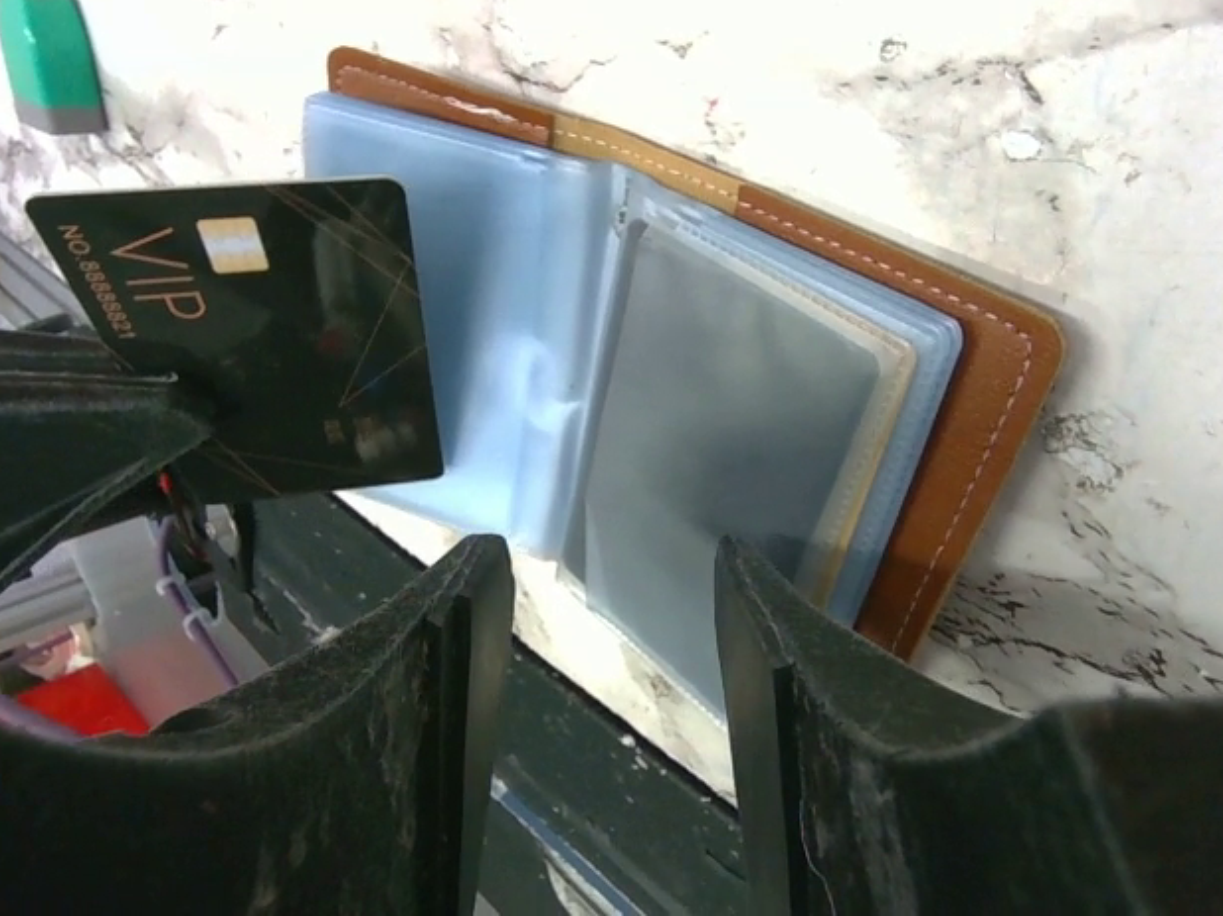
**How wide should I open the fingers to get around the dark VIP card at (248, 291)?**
54 mm wide.

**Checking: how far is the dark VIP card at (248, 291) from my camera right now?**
The dark VIP card at (248, 291) sits about 145 mm away.

